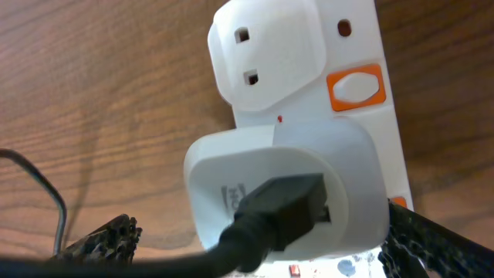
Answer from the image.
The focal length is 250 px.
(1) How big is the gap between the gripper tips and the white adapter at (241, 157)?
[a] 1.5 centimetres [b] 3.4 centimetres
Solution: [b]
